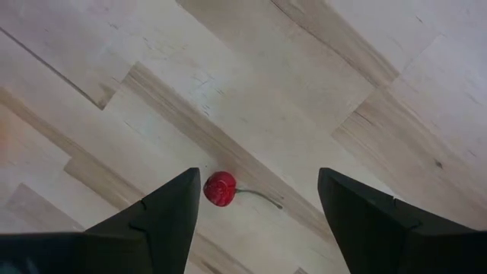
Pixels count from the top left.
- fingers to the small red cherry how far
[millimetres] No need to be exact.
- about 57 mm
